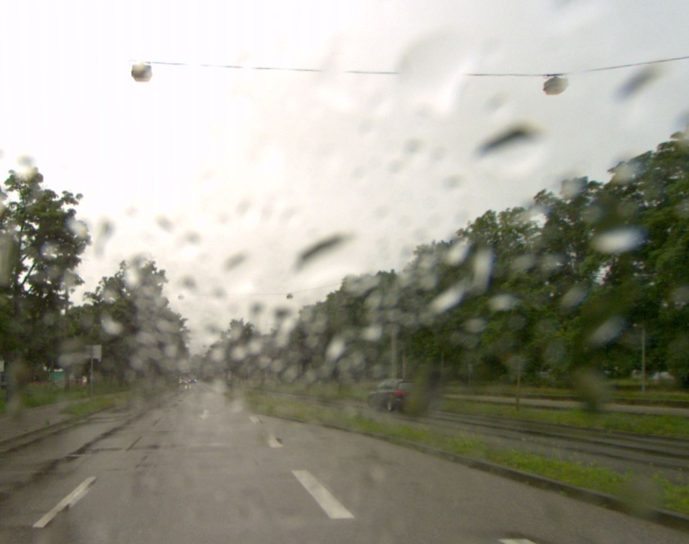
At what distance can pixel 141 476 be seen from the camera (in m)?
8.38

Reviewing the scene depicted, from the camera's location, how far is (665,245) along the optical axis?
43.0m

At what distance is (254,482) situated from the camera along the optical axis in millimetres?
7998

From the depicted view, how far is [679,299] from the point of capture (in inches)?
1522

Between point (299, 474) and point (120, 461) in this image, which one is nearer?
point (299, 474)

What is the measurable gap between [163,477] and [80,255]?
2365cm

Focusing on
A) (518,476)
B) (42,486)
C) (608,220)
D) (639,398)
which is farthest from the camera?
(608,220)

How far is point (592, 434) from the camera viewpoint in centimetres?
1919

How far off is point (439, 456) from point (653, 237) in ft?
133

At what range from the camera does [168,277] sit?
43.7 metres

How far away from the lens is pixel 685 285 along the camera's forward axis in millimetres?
42317

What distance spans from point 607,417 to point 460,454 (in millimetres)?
11692

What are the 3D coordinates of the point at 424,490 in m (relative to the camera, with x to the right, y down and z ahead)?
(1.08, 3.09, 7.92)

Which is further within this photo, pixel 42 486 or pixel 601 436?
pixel 601 436

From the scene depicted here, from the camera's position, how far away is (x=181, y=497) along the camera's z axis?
687cm

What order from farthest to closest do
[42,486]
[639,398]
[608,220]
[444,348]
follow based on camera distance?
[444,348] → [608,220] → [639,398] → [42,486]

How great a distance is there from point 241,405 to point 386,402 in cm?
739

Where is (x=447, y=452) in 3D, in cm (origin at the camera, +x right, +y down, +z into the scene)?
(184, 341, 1076)

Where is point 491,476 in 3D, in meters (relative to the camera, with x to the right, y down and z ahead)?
(2.16, 3.16, 8.87)

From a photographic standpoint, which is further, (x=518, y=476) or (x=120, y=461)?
(x=120, y=461)

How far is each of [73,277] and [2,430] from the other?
14.8 meters

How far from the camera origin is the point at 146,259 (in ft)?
140

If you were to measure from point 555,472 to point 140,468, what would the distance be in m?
6.68
